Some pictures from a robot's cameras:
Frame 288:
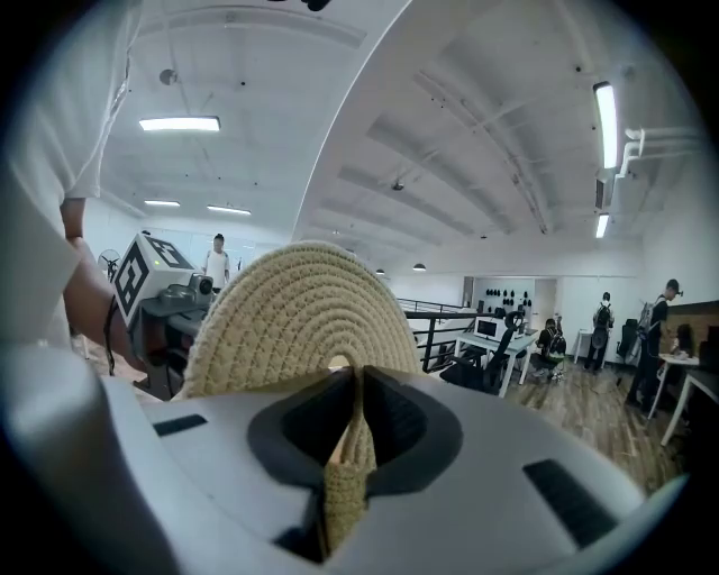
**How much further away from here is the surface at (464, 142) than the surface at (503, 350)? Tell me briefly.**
About 0.68 metres.

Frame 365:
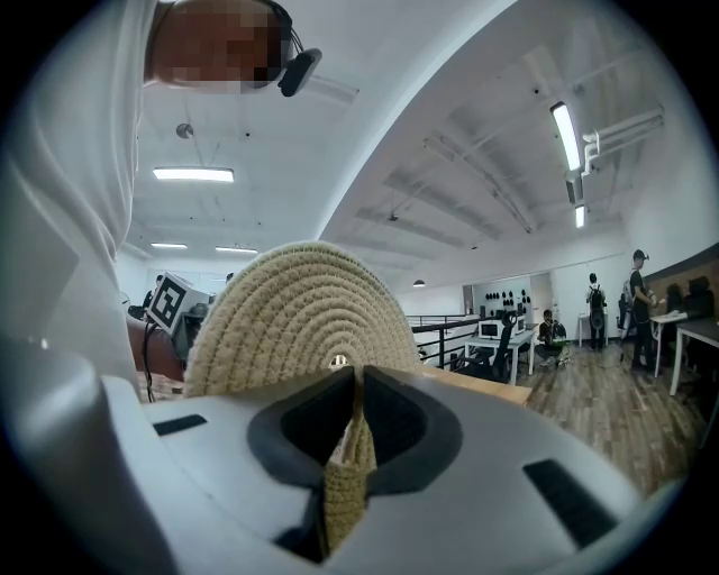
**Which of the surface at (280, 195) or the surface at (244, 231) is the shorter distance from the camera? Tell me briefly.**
The nearer one is the surface at (280, 195).

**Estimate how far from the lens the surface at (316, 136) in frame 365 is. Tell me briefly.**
Estimated at 1.93 metres.

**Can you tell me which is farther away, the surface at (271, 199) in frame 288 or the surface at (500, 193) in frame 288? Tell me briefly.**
I think the surface at (271, 199) in frame 288.

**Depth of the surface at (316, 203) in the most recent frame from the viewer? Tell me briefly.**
Its depth is about 3.59 metres.

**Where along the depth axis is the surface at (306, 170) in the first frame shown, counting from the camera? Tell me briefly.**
Roughly 3.17 metres.

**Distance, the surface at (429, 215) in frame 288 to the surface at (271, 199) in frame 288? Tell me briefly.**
About 4.60 metres, straight-line.

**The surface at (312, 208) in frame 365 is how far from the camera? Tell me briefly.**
Roughly 3.75 metres from the viewpoint.

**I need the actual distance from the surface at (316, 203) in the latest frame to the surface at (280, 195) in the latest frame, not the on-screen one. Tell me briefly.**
It comes to 0.81 metres.

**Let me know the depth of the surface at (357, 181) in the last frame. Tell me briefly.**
Around 1.13 metres.

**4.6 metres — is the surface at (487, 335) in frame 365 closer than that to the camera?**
yes

